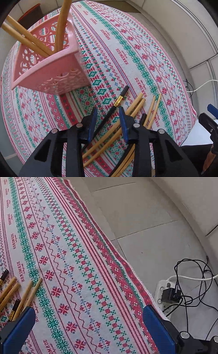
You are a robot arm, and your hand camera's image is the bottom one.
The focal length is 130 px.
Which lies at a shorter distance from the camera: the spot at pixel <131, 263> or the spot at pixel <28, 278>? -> spot at pixel <28, 278>
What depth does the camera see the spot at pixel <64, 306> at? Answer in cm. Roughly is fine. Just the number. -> 18
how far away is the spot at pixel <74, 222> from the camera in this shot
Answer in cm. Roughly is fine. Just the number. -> 22
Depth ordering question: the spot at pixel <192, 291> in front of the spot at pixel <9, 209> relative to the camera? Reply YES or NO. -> NO
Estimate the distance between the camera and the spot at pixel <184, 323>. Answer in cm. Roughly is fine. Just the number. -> 40
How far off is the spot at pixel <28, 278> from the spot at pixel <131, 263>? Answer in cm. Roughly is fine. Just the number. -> 35
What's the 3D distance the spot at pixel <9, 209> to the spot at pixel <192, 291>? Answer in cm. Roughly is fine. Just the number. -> 64
